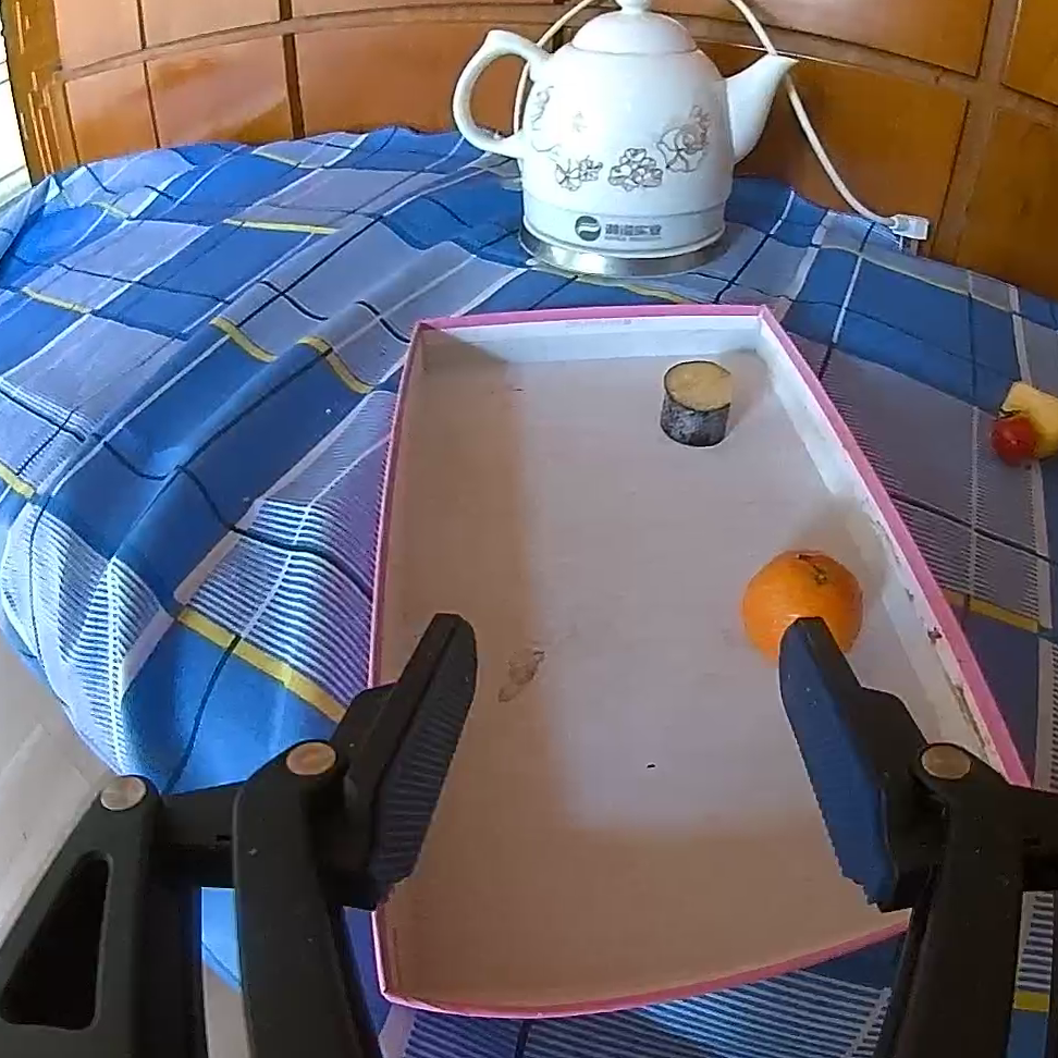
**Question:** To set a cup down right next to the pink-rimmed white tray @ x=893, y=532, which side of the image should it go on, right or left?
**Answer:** Right

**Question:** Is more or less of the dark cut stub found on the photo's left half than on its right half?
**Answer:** Less

